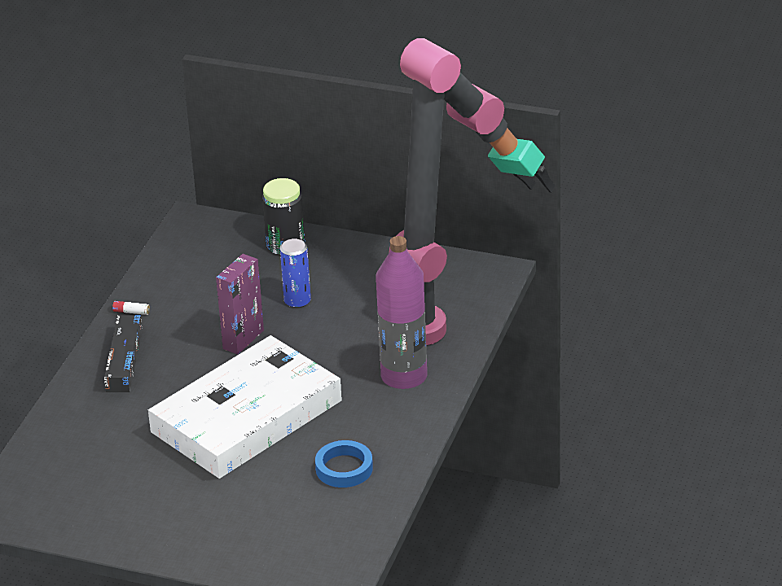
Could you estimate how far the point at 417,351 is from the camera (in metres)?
4.911

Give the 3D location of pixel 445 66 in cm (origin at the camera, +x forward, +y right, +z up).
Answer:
(473.4, 9.9, 40.7)

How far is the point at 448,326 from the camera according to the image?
5.101 meters

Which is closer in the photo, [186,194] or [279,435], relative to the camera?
[279,435]

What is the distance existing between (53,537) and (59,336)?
65.72 inches

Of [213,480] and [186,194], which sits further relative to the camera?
[186,194]

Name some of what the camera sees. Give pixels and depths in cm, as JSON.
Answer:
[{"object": "box", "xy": [123, 354], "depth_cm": 501.1}, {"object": "bottle", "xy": [401, 318], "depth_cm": 485.3}]

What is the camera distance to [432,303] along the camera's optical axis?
5034mm

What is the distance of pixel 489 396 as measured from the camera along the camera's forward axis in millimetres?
5680

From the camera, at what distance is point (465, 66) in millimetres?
7182

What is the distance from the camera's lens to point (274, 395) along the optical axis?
15.961 feet

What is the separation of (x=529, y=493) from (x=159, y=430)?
118.4 centimetres

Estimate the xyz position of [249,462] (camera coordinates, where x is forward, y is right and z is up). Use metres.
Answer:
(4.798, -0.257, -0.309)

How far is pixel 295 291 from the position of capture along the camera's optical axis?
514.0 centimetres

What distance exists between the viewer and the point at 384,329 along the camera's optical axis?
4.886m

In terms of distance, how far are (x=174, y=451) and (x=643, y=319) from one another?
1.743 metres

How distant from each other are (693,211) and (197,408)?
2116 millimetres

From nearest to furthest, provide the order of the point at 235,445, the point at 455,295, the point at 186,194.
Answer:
the point at 235,445, the point at 455,295, the point at 186,194
